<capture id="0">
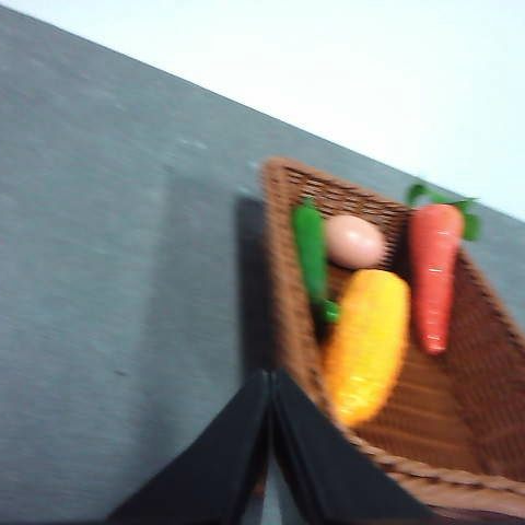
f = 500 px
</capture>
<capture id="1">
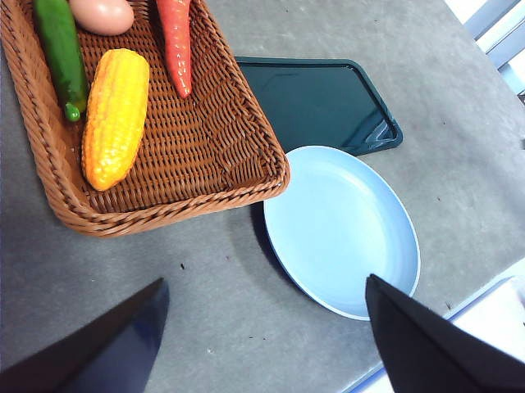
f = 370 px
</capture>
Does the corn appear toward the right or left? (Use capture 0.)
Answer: right
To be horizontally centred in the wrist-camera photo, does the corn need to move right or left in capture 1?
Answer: right
